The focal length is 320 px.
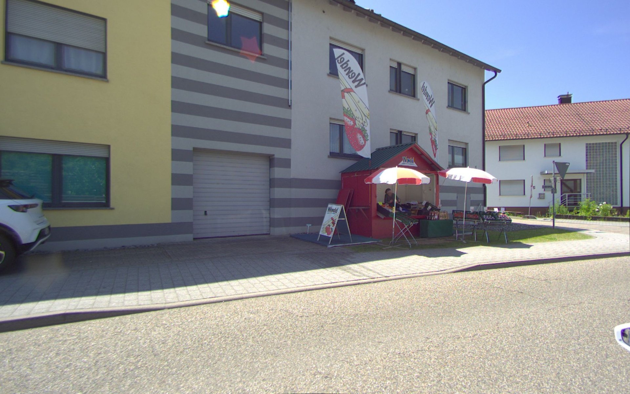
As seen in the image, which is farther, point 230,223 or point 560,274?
point 230,223

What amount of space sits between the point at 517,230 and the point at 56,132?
14.4 metres

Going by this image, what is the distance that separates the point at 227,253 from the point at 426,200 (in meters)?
7.97

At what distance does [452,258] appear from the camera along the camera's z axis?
23.3 ft

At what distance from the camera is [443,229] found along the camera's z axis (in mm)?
10954

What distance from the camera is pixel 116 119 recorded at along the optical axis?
25.5 feet

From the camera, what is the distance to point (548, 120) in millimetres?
26508

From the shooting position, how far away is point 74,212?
7.30m

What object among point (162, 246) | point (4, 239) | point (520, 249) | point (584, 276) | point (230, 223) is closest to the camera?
point (4, 239)

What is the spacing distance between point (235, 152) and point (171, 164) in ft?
6.47

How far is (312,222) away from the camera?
35.8 ft

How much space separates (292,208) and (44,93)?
262 inches

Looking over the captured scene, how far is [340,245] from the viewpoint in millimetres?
8271

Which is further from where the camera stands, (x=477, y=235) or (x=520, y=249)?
(x=477, y=235)

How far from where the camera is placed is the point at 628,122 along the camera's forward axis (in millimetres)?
24282

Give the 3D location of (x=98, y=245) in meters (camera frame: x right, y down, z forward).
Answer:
(-5.09, 1.02, 7.50)

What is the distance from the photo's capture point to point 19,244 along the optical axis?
17.1ft

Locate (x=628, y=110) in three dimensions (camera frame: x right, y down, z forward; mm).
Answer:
(24731, -6766, 25682)

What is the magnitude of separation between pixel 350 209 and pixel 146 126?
6121 mm

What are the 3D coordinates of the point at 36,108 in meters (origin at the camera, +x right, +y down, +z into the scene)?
(-6.04, -1.87, 6.95)

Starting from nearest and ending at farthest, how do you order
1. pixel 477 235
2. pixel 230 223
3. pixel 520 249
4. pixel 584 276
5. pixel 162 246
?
pixel 584 276
pixel 162 246
pixel 520 249
pixel 230 223
pixel 477 235

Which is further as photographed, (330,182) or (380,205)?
(330,182)

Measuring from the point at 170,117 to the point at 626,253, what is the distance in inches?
493
